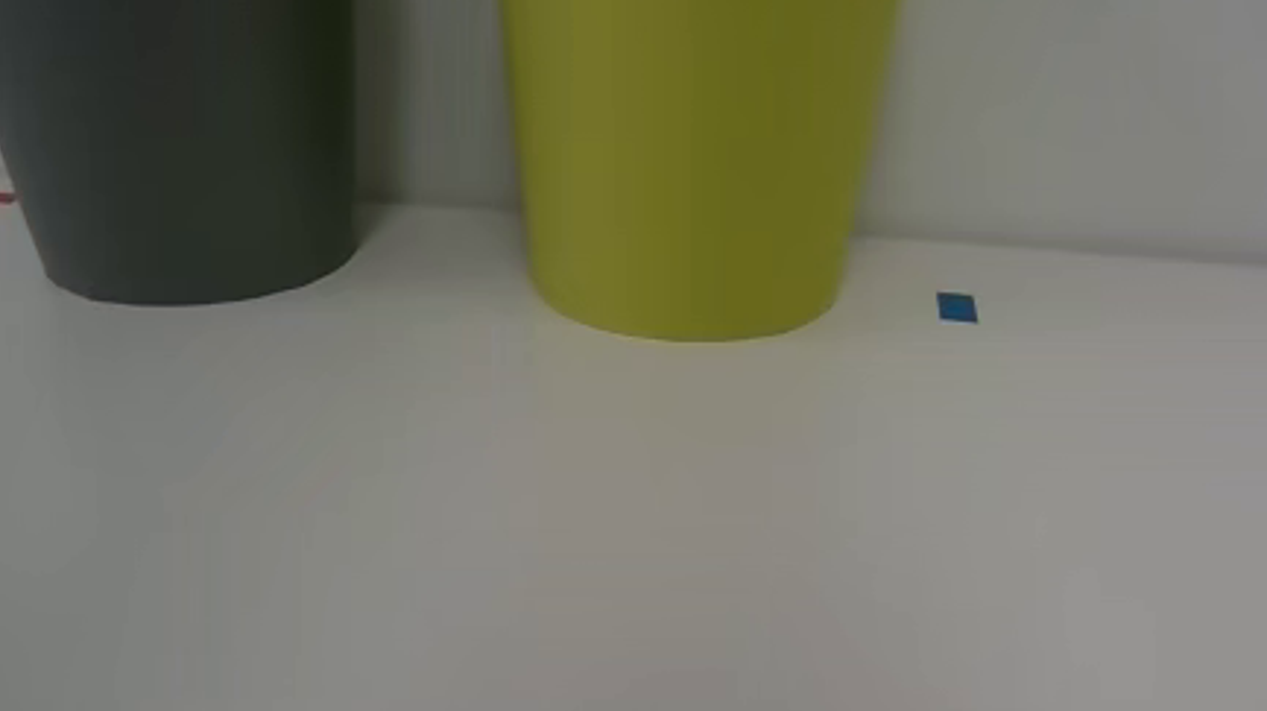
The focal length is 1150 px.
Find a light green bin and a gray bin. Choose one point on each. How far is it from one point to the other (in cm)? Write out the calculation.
Light green bin: at (700, 48), depth ≈ 46.4 cm
Gray bin: at (174, 13), depth ≈ 48.1 cm
Gap in the image plane ≈ 22.3 cm
Depth gap = 48.1 - 46.4 = 1.7 cm
Distance = √(gap in the image plane² + depth gap²) = √(22.3² + 1.7²) = 22.4 cm
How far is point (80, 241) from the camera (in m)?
0.54
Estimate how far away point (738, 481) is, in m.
0.43
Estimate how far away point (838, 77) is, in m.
0.49
